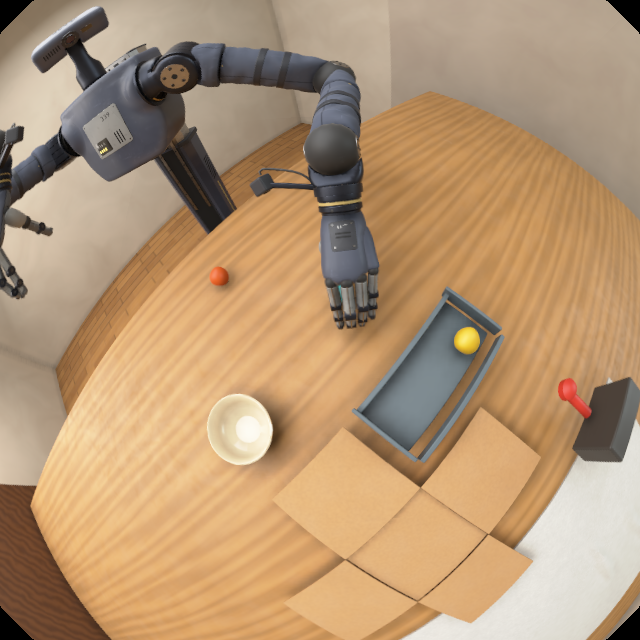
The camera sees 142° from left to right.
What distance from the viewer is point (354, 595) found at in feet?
0.767

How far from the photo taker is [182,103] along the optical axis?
439mm

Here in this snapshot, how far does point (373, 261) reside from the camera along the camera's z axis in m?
0.329

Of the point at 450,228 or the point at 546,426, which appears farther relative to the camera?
the point at 450,228

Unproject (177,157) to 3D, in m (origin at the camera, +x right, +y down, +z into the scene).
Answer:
(-0.456, -0.520, 0.626)

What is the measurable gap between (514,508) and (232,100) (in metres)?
2.670

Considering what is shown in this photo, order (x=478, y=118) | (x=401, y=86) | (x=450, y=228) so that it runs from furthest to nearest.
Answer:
(x=401, y=86), (x=478, y=118), (x=450, y=228)

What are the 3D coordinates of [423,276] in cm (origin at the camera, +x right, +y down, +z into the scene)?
(19.1, -8.0, 44.8)

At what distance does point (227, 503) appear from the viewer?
34.4 centimetres

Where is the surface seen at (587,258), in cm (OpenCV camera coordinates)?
(70.0, -16.1, 40.2)

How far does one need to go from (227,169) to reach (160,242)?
89.4 centimetres

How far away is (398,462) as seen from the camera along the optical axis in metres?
0.340

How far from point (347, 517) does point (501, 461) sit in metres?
0.247

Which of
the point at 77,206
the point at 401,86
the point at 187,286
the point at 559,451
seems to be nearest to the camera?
the point at 559,451

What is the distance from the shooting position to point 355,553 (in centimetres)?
27.1

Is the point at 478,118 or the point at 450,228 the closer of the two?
the point at 450,228

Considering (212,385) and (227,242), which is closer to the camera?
(212,385)

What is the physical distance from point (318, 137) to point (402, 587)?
25.37 inches

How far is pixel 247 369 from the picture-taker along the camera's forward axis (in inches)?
16.95

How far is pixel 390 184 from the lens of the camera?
0.552 m

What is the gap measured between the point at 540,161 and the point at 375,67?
4.721 feet

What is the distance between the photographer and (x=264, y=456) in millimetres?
371

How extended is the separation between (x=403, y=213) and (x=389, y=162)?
0.204 meters
